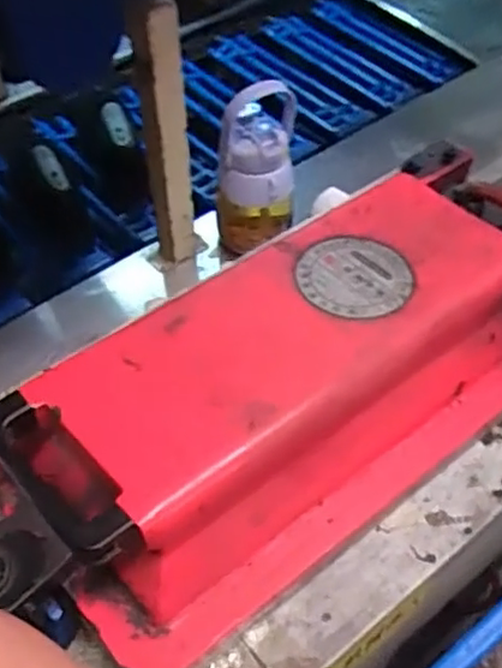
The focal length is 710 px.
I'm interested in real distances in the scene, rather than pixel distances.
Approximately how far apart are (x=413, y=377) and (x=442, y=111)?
86.2 cm

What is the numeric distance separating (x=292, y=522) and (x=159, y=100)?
1.929ft

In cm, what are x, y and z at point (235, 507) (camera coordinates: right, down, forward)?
(-1.1, 12.7, 50.1)

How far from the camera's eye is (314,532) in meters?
0.54

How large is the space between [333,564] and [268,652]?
94 mm

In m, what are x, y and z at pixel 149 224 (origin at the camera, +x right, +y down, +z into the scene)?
(-0.157, -0.160, 1.153)

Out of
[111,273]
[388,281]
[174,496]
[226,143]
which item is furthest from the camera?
[111,273]

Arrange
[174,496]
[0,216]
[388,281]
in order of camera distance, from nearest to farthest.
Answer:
[174,496] → [388,281] → [0,216]

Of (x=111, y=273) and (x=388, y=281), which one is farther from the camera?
(x=111, y=273)

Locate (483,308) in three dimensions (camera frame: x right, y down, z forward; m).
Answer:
(0.200, -0.017, 0.624)

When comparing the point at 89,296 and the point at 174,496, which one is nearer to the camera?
the point at 174,496

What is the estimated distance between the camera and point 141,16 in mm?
810

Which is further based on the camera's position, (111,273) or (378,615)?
(111,273)

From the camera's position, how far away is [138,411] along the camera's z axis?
513mm

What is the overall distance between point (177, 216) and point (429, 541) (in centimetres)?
59.1

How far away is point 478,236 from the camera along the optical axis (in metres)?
0.65

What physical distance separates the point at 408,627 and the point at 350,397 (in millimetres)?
336

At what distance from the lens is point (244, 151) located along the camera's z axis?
0.95 metres

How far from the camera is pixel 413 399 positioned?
23.45 inches

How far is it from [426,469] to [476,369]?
108mm

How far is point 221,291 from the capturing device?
1.975 feet

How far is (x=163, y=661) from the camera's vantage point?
472mm

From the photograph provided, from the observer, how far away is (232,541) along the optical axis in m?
0.51
